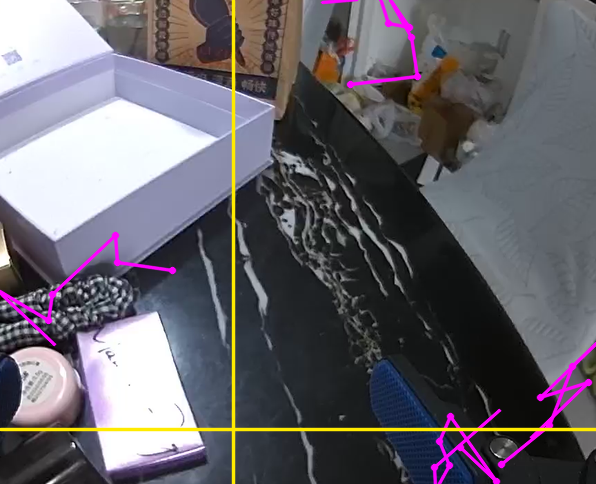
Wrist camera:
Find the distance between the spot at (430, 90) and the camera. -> 1961 mm.
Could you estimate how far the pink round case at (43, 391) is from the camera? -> 175 mm.
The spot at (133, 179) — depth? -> 334 mm.
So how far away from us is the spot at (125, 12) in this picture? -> 473 mm.
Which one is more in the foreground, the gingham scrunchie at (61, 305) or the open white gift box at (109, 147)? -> The gingham scrunchie.
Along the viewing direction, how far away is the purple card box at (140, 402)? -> 191 mm.
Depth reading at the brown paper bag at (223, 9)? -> 366 mm.
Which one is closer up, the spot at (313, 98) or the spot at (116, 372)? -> The spot at (116, 372).
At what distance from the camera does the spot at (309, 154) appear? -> 404 mm.
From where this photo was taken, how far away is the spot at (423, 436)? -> 87 mm.
